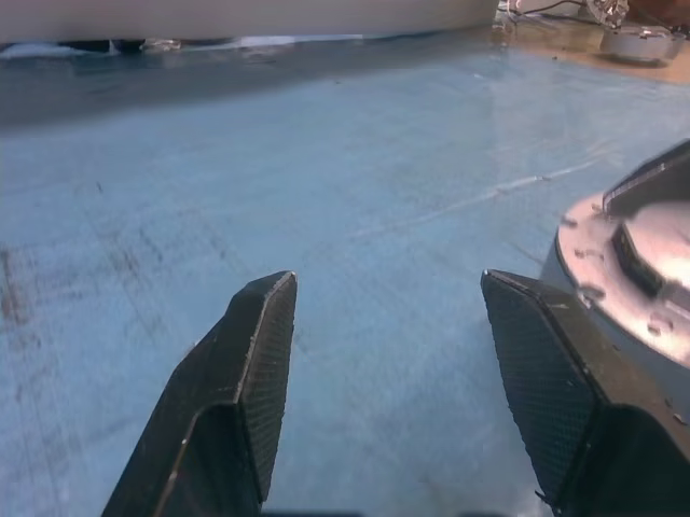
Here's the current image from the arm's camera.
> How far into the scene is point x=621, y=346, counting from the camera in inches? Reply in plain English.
4.4 inches or so.
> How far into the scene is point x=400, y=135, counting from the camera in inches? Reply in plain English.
12.7 inches or so.
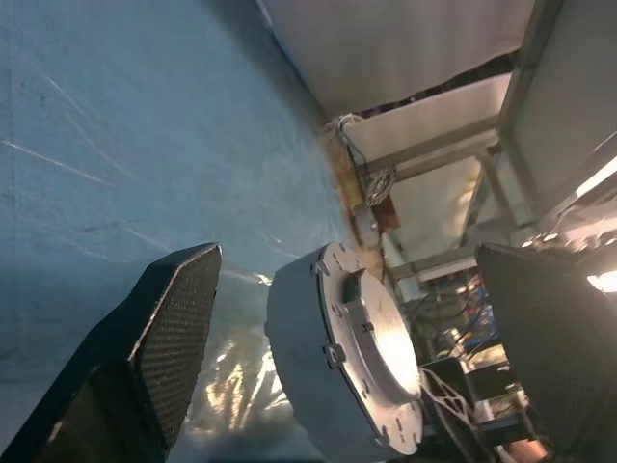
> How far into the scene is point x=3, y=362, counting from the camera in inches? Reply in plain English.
3.8 inches or so.
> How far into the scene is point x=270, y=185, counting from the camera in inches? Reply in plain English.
14.1 inches or so.
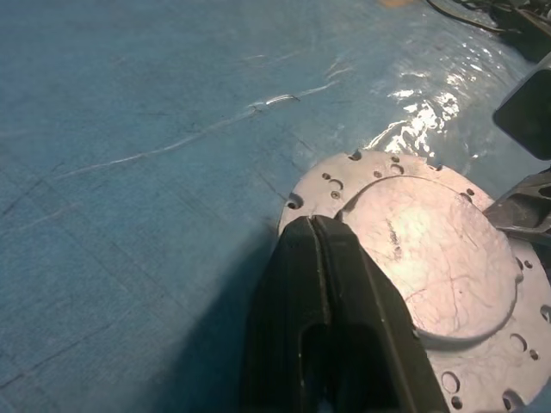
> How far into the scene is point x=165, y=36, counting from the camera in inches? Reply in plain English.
8.2 inches or so.
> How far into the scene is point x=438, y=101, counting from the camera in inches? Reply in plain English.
12.3 inches or so.
